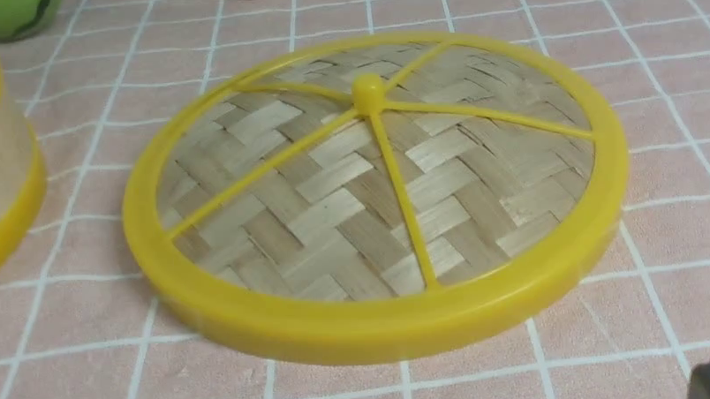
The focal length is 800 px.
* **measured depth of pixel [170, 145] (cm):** 39.7
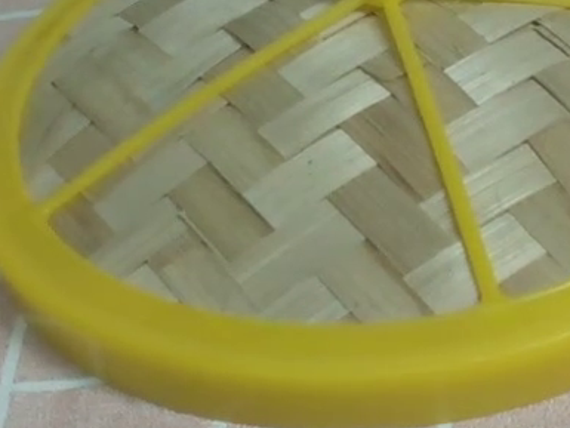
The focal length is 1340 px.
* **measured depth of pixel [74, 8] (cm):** 41.6
